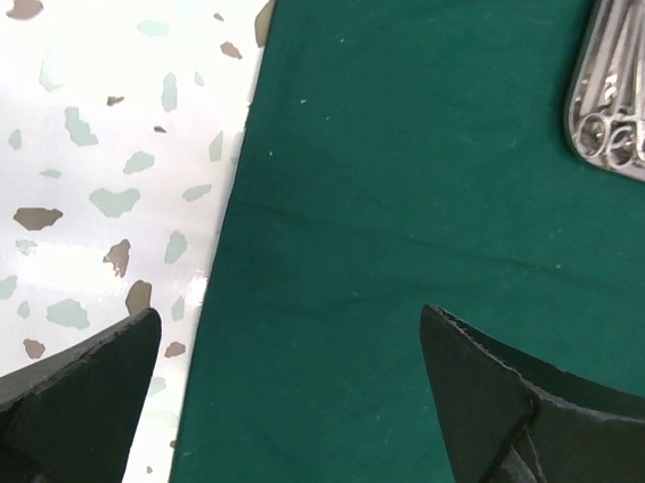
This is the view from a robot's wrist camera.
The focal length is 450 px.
distance from camera to the spot at pixel (629,79): 11.2 inches
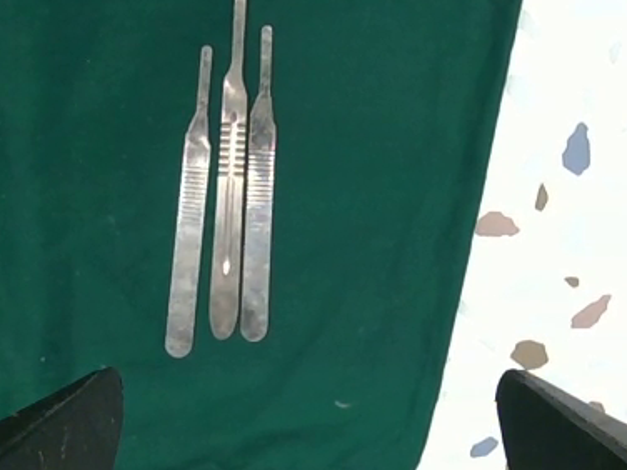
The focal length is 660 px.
distance from camera to the spot at pixel (339,50): 9.4 inches
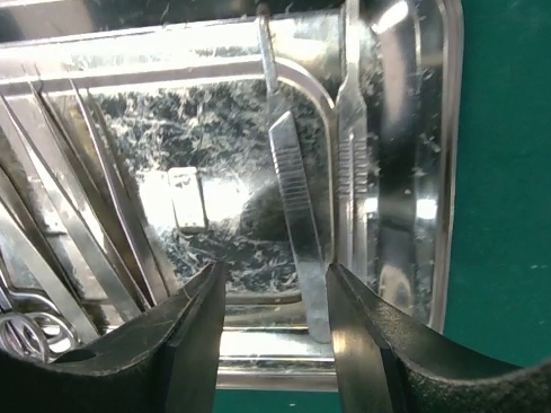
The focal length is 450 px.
distance from camera to the spot at pixel (159,369): 2.7 inches
